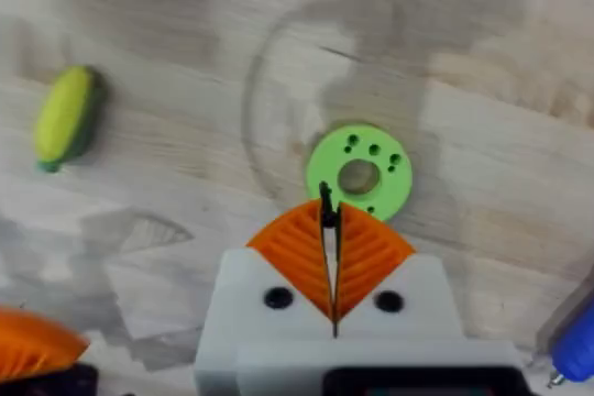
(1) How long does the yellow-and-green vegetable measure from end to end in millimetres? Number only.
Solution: 93
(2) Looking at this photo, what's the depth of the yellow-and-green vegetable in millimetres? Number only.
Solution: 313
